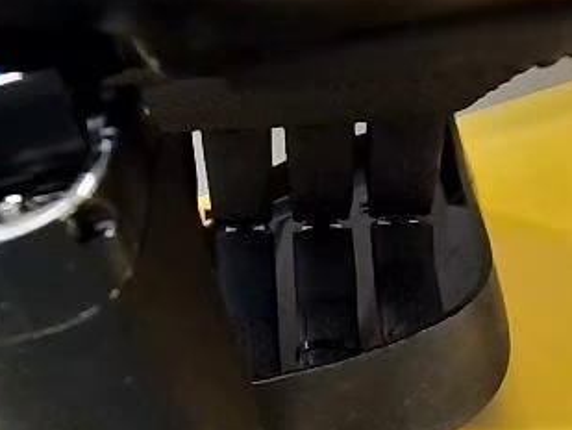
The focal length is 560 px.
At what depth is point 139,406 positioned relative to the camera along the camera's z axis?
6.2 centimetres

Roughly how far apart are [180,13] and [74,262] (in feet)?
0.089

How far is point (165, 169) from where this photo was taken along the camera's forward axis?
0.211ft

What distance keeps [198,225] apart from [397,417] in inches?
2.00

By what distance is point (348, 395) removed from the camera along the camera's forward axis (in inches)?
3.61

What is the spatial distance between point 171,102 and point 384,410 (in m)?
0.061

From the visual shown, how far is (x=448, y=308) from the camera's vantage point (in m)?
0.103

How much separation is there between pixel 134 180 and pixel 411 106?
4.0cm

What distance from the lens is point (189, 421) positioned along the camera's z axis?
65mm

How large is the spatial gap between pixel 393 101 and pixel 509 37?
0.052 feet

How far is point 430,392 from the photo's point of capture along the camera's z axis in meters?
0.095

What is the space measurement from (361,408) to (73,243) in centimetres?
6.0

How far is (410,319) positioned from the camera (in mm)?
106

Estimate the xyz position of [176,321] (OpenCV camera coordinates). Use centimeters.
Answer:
(-1.3, 1.3, 6.4)

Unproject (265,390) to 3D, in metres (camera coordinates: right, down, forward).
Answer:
(-0.003, 0.029, 0.089)

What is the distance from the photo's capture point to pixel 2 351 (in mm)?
55

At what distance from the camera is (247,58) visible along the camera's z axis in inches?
2.50

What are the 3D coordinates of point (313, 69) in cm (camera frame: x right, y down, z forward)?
(0.3, -1.6, 6.7)
